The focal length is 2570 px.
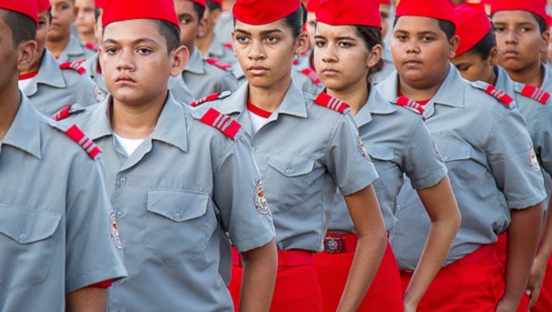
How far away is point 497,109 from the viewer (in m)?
10.9

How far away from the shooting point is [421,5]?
11.3 metres

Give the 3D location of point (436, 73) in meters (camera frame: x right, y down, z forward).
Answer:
(0.69, -0.36, 11.08)

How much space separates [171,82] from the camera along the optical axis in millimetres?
14282

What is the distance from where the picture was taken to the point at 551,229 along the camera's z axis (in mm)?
11781

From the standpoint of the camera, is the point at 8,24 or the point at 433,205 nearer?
the point at 8,24

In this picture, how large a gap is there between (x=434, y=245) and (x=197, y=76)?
22.1 feet

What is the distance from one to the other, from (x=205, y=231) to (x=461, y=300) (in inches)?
137

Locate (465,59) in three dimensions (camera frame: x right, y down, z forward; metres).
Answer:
(0.88, -0.45, 12.03)

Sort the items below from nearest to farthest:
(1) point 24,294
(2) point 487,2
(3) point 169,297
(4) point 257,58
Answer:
(1) point 24,294
(3) point 169,297
(4) point 257,58
(2) point 487,2

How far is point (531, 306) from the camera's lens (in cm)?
1176

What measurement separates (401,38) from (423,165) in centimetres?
161

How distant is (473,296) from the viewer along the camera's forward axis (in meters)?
10.7

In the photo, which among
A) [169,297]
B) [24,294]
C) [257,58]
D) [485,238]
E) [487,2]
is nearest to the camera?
[24,294]

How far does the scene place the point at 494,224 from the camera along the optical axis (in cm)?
1079

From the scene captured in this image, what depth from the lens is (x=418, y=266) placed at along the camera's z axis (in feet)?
33.0

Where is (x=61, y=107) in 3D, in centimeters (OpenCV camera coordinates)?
(-105, -23, 1252)

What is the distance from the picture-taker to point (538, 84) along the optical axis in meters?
13.2

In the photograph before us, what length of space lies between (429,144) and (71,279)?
154 inches

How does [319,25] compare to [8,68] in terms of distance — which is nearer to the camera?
[8,68]

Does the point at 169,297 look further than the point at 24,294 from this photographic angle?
Yes

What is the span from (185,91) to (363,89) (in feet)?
13.5

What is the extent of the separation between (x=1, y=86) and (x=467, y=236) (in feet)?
15.7
